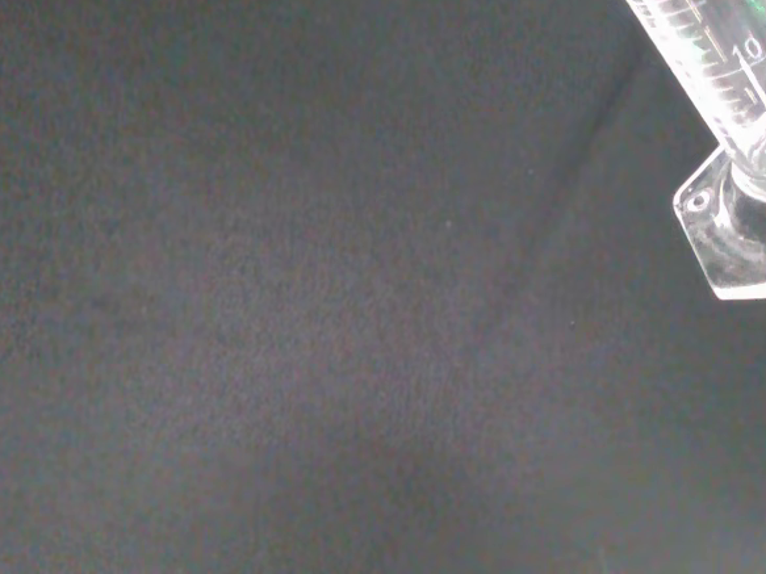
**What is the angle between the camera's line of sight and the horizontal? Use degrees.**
60°

